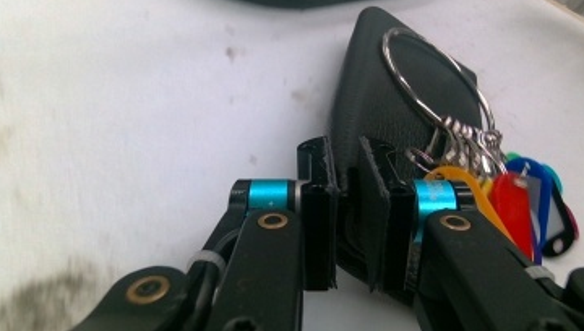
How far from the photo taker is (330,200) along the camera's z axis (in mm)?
81

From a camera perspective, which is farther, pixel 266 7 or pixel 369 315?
pixel 266 7

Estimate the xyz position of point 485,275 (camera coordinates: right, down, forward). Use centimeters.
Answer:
(3.1, 1.7, 5.4)

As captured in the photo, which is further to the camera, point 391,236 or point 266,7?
point 266,7

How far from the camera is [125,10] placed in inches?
8.70

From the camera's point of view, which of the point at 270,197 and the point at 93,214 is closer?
the point at 270,197

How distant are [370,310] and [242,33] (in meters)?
0.19

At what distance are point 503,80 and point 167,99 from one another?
0.853 feet

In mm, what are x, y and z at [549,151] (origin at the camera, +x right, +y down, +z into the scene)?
(176, -9, 229)

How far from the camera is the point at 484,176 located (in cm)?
13.6

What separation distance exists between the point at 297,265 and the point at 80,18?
21.5 centimetres

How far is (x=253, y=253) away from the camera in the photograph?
63 millimetres

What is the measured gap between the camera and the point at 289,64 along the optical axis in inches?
8.82

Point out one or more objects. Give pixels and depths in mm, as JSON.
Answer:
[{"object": "black wallet", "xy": [375, 107], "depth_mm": 164}]

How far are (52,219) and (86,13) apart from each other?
13.8 cm

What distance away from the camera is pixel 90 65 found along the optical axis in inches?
7.24

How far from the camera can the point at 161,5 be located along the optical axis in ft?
0.77

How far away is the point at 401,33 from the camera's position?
20.3 cm
